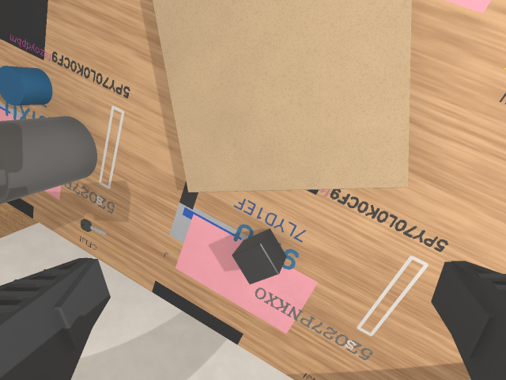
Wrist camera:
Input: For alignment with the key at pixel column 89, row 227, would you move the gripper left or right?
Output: left
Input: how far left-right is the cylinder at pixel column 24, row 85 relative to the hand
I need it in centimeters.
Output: left: 30.0
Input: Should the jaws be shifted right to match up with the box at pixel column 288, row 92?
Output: Yes.
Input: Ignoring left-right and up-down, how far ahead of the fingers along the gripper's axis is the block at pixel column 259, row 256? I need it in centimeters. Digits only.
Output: 18.9
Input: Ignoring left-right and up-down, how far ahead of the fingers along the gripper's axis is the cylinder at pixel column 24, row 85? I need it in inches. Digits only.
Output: 12.1
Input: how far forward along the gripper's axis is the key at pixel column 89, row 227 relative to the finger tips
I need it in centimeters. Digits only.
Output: 30.1
